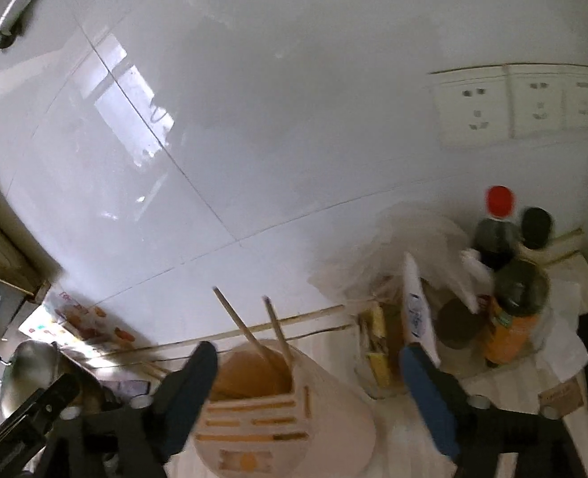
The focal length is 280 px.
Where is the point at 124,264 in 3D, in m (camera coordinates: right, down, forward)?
(-0.265, 0.032, 0.372)

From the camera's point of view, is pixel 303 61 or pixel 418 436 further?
pixel 418 436

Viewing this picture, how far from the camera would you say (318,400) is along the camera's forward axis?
0.185 meters

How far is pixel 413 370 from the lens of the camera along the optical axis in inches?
3.47

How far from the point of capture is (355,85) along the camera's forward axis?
0.689ft

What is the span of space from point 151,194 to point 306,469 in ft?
1.060

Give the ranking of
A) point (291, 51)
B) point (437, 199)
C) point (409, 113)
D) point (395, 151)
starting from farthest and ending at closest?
point (437, 199)
point (395, 151)
point (409, 113)
point (291, 51)

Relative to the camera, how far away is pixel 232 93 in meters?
0.219

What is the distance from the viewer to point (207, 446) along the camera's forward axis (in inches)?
7.40

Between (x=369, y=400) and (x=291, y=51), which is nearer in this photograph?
(x=291, y=51)

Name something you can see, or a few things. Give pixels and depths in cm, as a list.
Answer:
- white tiled wall [266,124]: 24.0 cm
- white cylindrical utensil holder [293,419]: 18.1 cm
- carton [418,312]: 23.3 cm
- plastic bag [400,245]: 30.1 cm

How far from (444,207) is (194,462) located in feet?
1.885

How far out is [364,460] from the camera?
9.82 inches

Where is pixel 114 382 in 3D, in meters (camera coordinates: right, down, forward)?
(-0.544, 0.401, 0.606)

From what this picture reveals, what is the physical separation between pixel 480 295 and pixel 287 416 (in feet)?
0.723

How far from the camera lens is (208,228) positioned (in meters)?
0.324

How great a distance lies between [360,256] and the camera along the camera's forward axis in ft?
1.060

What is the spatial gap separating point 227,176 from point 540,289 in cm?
33.0
